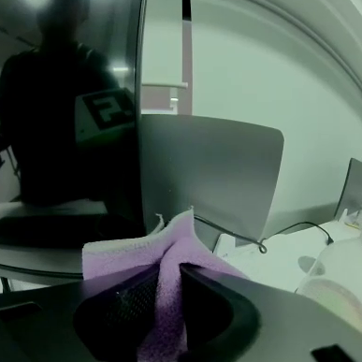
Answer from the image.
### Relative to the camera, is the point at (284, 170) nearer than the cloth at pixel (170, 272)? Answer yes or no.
No.

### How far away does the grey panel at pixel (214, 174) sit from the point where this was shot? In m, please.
0.207 m.

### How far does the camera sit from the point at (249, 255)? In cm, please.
29.6 cm.

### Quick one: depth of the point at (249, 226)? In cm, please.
26.2 cm.

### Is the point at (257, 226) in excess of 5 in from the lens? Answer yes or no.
Yes.

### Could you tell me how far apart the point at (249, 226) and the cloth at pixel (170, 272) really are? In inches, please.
8.9 in.

